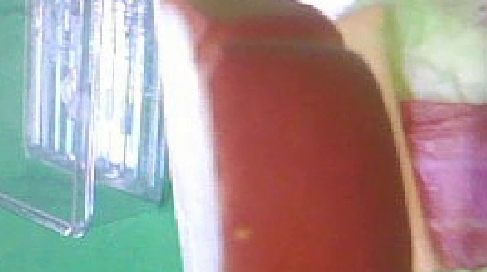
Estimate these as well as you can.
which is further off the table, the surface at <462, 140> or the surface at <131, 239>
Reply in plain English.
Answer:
It's the surface at <462, 140>.
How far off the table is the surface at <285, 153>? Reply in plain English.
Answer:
Its height is 19.6 cm.
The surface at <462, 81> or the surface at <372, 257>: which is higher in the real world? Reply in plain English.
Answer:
It's the surface at <372, 257>.
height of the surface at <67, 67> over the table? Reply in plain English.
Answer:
Its height is 0.0 cm.
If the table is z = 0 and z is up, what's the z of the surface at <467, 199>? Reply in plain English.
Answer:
It's 3.6 cm up.
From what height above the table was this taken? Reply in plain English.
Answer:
The camera is at 25.6 cm.
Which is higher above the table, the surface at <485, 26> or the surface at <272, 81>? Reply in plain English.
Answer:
The surface at <272, 81> is higher.
